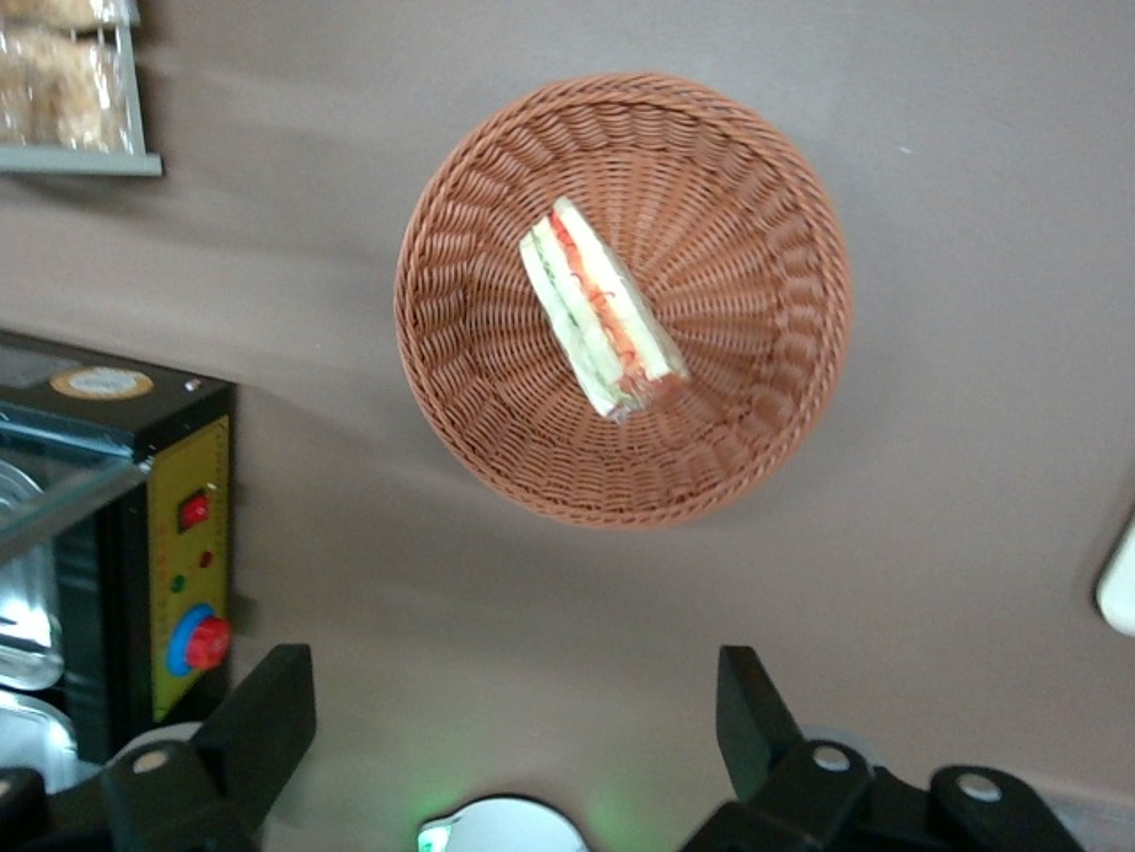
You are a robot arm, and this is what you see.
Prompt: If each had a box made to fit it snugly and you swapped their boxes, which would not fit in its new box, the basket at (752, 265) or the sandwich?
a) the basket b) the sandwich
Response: a

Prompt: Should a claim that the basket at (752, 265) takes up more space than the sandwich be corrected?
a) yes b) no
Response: b

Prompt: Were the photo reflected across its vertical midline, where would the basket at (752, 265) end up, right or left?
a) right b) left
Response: b

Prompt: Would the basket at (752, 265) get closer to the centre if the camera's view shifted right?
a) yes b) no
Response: a

